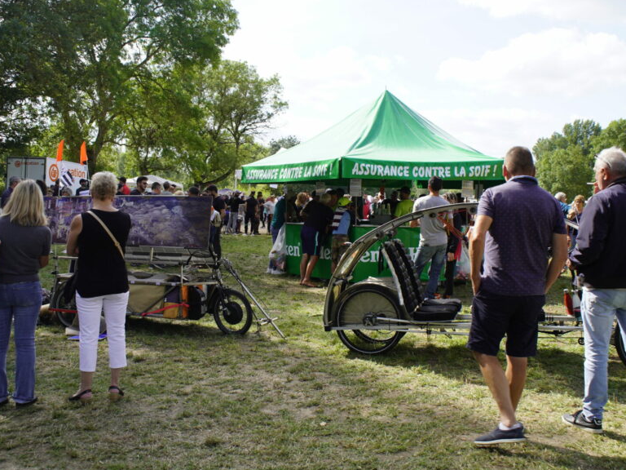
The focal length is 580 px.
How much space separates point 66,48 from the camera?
19.1 m

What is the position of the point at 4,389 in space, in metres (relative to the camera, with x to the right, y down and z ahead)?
(-2.33, 1.17, 4.31)

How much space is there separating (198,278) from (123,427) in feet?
9.61

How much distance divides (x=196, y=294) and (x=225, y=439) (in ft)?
9.52

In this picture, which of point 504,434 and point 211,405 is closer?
point 504,434

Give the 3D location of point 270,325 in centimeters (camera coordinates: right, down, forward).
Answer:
(-54, 113, 721)

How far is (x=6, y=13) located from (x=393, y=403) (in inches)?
720

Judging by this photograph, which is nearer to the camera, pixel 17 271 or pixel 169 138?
pixel 17 271

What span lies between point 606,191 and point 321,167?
6922 millimetres

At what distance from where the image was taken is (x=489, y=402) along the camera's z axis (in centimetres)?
463

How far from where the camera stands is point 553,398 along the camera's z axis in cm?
475

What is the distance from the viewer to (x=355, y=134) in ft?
38.4

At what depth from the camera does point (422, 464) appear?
3510mm

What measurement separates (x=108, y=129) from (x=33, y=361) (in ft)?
97.0

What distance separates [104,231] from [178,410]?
1451 millimetres

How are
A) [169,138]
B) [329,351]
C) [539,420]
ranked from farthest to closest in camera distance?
1. [169,138]
2. [329,351]
3. [539,420]

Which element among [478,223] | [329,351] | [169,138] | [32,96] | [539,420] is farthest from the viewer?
[169,138]

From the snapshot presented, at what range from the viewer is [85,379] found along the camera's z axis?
14.5 feet

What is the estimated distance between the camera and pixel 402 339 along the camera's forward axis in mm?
6560

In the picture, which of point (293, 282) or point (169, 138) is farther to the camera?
point (169, 138)

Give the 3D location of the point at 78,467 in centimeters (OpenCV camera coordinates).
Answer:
(-138, 137, 338)

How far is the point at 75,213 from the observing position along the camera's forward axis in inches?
299

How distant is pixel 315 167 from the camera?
10737mm
